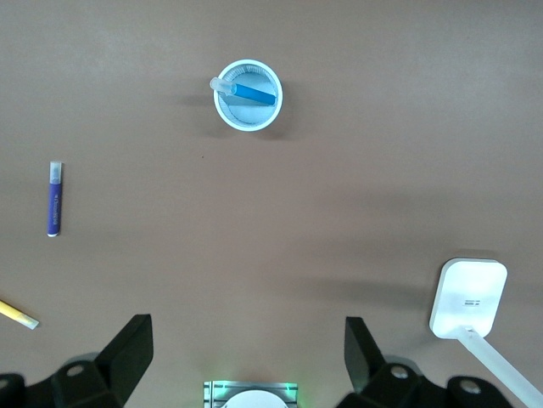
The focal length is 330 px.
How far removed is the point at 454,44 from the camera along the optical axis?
50.9 cm

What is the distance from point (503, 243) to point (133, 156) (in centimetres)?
68.1

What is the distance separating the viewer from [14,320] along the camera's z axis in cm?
61.9

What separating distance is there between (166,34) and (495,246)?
2.220 feet

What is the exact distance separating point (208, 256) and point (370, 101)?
1.259 feet

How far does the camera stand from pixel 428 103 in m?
0.53

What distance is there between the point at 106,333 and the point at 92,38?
524 millimetres

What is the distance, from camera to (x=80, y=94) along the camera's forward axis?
0.51m

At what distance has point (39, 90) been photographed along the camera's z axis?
50.9 centimetres

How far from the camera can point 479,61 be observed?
517 millimetres

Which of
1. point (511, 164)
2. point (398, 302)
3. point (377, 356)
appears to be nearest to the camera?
point (377, 356)

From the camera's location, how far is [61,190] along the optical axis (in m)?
0.55

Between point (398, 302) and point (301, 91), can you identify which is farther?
point (398, 302)

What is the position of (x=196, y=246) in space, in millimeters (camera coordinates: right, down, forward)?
(-138, 73, 589)

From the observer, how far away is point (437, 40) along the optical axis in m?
0.51

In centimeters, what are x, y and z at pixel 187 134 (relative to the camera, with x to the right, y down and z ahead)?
(-14.1, -11.5, 53.5)

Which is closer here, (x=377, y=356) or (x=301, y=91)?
(x=377, y=356)
